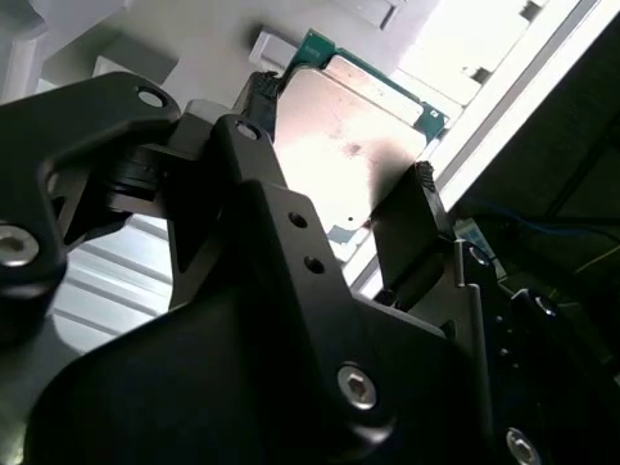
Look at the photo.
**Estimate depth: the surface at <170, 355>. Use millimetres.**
66 millimetres

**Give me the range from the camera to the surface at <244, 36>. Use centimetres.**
27.5 centimetres

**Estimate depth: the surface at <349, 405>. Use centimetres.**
6.3 centimetres

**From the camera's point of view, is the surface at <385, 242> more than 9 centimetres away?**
yes

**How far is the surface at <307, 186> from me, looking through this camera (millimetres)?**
155 millimetres

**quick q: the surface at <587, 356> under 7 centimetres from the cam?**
no

